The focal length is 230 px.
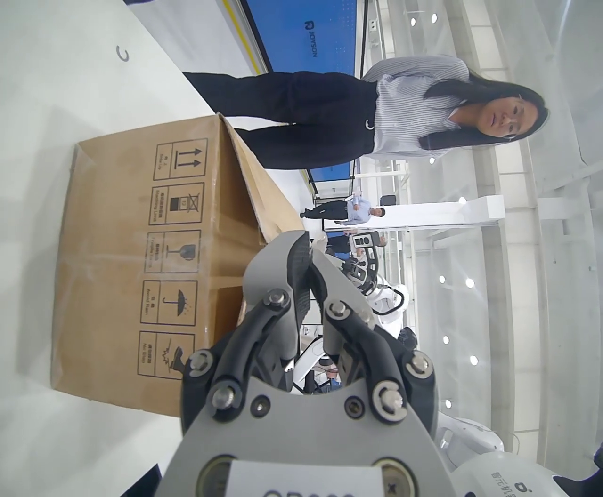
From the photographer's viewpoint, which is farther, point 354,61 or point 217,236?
point 354,61

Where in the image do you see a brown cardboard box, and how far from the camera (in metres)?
(142,258), 0.168 metres

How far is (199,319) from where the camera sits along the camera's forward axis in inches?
6.05

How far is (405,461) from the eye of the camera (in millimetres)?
47

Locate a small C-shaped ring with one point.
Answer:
(123, 53)

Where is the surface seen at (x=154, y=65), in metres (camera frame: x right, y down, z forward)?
(-0.222, -0.262, 0.303)

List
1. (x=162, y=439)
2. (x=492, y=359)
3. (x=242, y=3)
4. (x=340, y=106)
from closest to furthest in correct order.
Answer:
(x=162, y=439) < (x=340, y=106) < (x=242, y=3) < (x=492, y=359)

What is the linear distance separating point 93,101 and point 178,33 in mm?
1489

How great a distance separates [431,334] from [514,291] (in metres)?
2.27

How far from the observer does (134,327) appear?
0.16 m

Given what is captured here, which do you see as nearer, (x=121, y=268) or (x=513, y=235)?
(x=121, y=268)

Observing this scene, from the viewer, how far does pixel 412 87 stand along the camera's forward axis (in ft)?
2.68

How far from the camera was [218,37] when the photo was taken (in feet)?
5.09

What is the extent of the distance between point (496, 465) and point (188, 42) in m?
2.11

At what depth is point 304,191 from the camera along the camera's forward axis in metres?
4.66

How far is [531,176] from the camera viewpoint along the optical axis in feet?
13.27

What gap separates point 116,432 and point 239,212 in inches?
11.36

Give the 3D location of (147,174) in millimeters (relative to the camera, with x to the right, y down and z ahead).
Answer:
(-135, -62, 183)

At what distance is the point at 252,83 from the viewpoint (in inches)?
33.59
